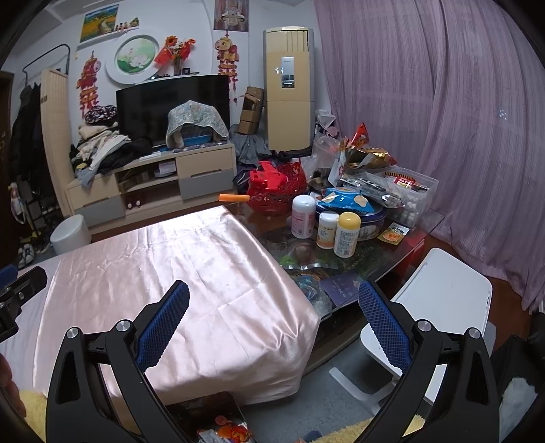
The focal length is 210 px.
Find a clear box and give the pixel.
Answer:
(409, 191)

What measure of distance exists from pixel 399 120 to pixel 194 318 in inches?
70.13

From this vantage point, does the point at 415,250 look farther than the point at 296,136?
No

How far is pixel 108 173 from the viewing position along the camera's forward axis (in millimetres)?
1164

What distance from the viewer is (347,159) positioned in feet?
2.15

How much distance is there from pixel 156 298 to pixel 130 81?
203.4 centimetres

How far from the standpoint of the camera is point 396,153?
1.42 m

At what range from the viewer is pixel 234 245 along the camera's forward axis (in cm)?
50.8

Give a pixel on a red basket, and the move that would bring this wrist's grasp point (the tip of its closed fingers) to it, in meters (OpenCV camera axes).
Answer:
(276, 191), offset (0.011, -0.128, 0.458)

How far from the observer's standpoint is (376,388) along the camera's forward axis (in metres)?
0.44

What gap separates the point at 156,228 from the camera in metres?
0.59

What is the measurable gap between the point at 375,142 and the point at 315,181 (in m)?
1.33

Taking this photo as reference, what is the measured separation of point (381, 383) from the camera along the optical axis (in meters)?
0.45

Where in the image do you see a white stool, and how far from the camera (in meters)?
(439,300), 0.448 meters

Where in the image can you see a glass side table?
(358, 259)

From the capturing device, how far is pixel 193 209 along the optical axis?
1633 mm

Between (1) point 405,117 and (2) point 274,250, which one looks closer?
(2) point 274,250

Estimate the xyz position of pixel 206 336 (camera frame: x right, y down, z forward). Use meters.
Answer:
(-0.107, 0.184, 0.293)

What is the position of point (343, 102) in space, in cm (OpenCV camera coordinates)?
(69.4, -117.3, 169.6)

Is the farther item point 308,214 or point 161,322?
point 308,214

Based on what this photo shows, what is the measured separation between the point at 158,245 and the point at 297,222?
38.5cm

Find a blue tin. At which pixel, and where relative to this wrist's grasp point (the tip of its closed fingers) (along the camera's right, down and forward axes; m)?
(372,228), offset (0.266, -0.024, 0.385)
